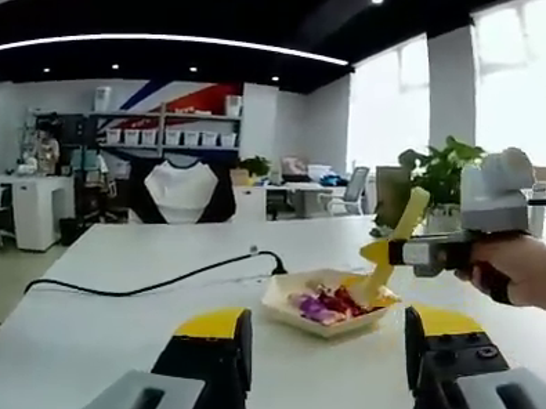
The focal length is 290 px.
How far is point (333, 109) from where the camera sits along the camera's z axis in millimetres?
4637

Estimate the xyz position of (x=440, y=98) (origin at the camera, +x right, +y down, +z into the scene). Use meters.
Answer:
(1.712, -1.102, 2.507)

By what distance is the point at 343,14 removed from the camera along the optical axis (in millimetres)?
2839

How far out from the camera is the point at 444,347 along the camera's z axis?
0.071m

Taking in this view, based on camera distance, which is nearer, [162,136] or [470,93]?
[470,93]

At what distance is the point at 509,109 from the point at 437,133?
0.872 m

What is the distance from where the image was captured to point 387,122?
11.218 feet

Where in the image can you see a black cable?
(133, 293)

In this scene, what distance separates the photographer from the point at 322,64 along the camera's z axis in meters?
4.512

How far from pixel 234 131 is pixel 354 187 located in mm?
3038

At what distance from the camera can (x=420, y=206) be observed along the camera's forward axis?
28.3 cm

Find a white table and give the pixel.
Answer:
(73,337)

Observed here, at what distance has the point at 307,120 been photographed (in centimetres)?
557.6

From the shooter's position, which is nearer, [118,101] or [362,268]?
[362,268]

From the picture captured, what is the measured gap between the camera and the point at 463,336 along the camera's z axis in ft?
0.241

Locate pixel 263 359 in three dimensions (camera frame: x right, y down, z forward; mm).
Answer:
(-20, 193, 325)

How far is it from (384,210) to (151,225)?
0.905 m

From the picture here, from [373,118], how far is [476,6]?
2102 millimetres

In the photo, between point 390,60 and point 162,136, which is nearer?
point 390,60
